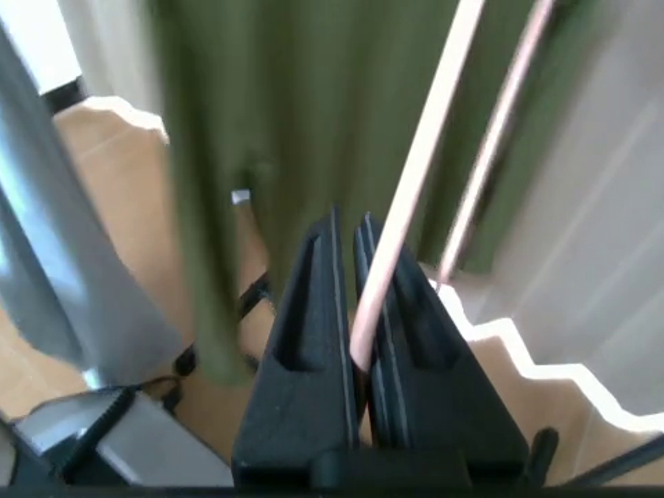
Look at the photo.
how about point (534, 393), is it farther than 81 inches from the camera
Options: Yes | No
No
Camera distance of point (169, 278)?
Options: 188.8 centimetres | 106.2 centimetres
106.2 centimetres
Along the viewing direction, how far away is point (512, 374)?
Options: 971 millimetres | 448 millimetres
971 millimetres
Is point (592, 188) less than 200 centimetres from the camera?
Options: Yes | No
Yes
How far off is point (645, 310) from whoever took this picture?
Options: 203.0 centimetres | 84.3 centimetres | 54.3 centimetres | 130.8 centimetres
84.3 centimetres
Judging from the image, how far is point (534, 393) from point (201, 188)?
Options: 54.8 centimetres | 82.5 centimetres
82.5 centimetres
